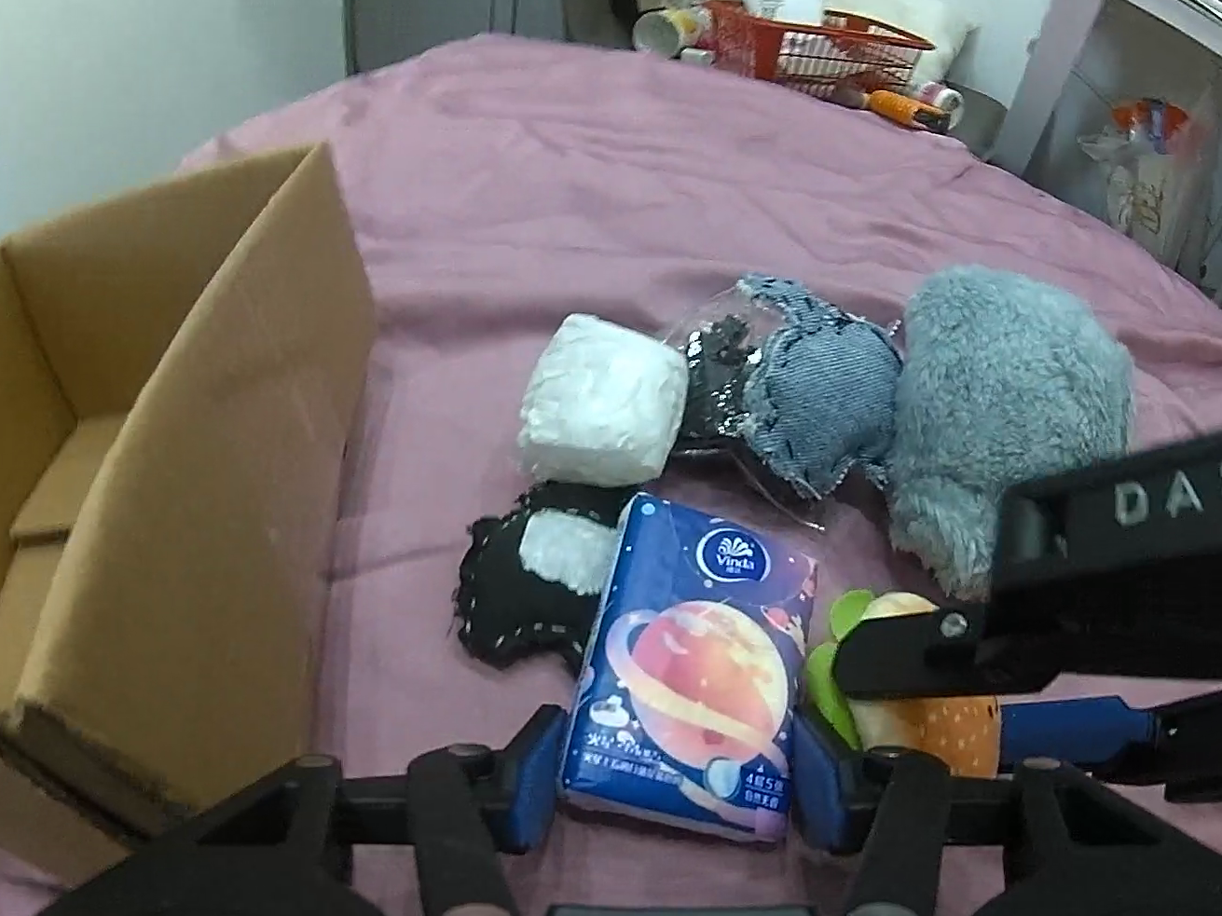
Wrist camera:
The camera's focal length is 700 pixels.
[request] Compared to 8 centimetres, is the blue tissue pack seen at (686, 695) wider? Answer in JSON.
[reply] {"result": false}
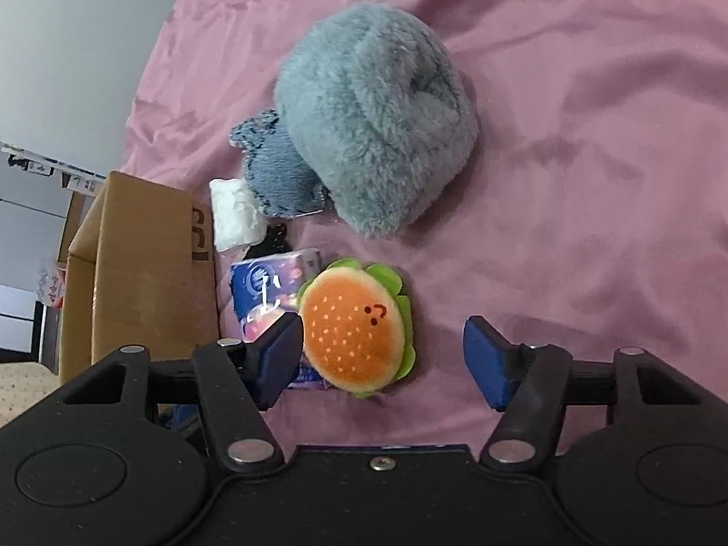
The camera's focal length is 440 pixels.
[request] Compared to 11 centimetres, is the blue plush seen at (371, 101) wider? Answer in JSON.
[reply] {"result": false}
